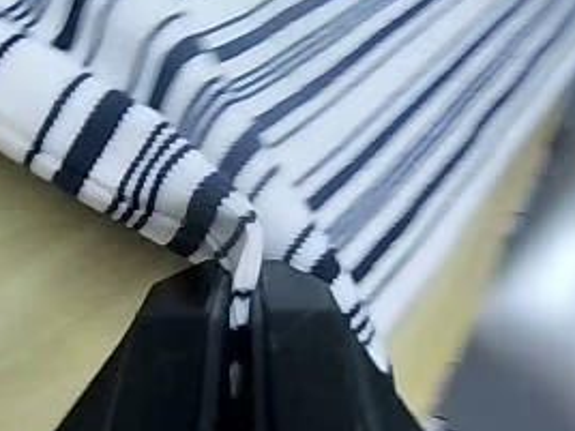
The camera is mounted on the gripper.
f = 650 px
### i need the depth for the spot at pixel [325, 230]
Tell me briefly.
Estimated at 14.5cm.

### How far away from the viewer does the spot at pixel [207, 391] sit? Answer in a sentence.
The spot at pixel [207, 391] sits about 6.3cm away.

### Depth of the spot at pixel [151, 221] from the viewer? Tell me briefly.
Around 10.7cm.

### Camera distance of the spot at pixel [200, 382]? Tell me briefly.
Somewhere near 6.3cm.

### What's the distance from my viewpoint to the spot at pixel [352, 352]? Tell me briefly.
Depth: 7.0cm.

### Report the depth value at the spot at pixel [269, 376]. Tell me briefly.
Depth: 6.5cm.

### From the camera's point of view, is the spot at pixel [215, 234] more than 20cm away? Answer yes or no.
No.

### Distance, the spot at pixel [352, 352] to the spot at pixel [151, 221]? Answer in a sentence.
I'd say 5.0cm.

